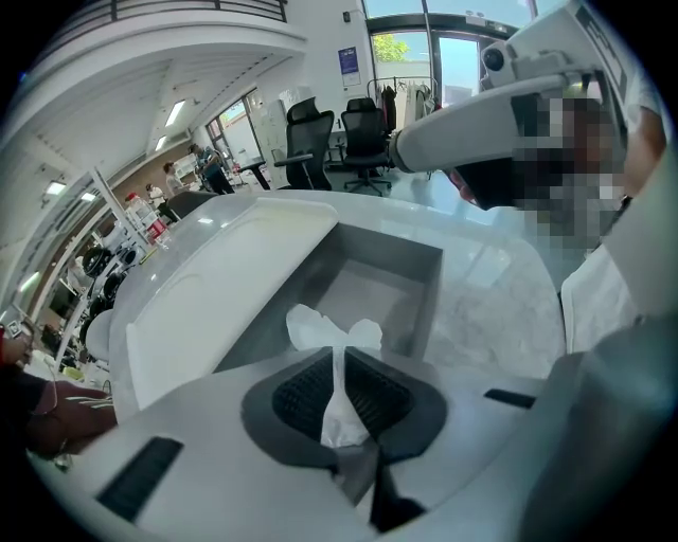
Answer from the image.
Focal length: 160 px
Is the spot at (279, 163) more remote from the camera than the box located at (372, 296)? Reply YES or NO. YES.
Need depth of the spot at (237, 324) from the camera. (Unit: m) Depth: 0.099 metres.
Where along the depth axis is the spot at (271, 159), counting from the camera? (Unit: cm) It's 287.7 centimetres away.
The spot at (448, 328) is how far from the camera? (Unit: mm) Around 142 millimetres.
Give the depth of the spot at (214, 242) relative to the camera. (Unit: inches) Close to 6.6 inches.
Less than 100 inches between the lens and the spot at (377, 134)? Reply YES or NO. YES.
